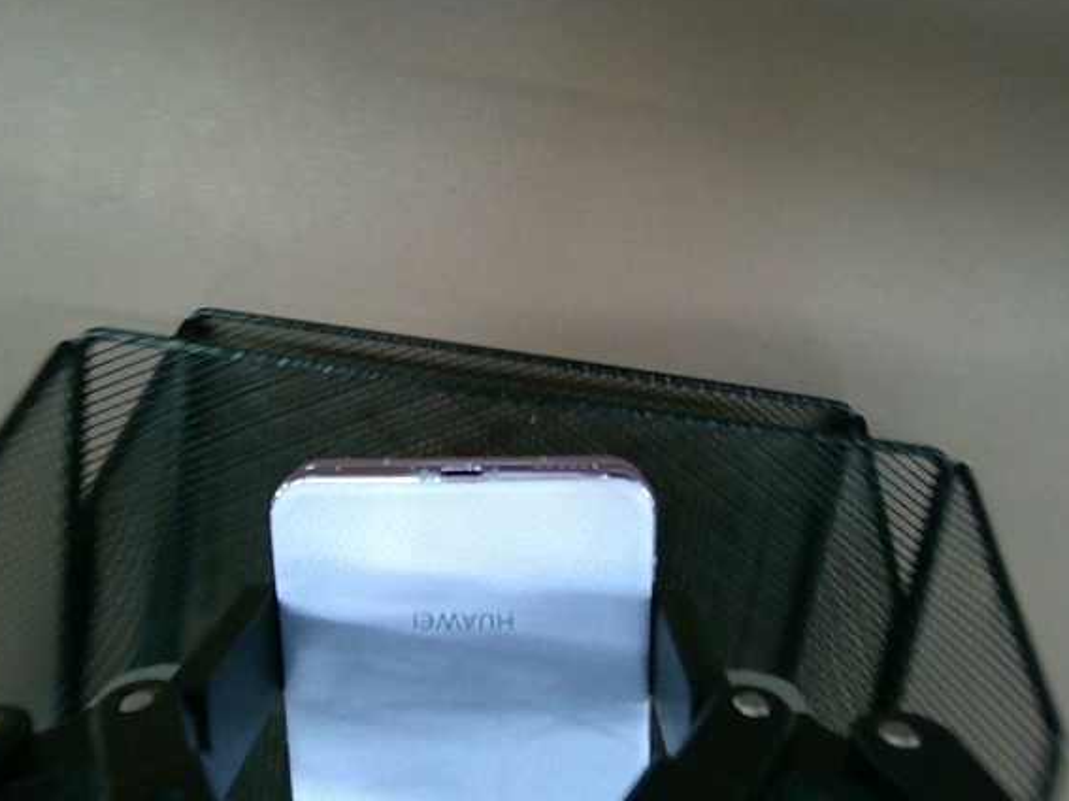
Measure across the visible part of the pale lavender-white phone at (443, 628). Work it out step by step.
Real size ≈ 7.4 cm
Opposite edges: (281, 628), (651, 628)
Apparent size = 651 − 281 = 370 px
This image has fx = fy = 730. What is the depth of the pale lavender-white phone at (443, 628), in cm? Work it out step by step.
Distance from the camera = focal length × real size ÷ apparent size = 730 × 7.4 ÷ 370 = 14.6 cm
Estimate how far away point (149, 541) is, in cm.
24.8
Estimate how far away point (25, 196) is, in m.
0.253
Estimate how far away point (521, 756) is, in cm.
14.8
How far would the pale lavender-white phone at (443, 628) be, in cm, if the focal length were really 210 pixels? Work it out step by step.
Distance from the camera = focal length × real size ÷ apparent size = 210 × 7.4 ÷ 370 = 4.2 cm
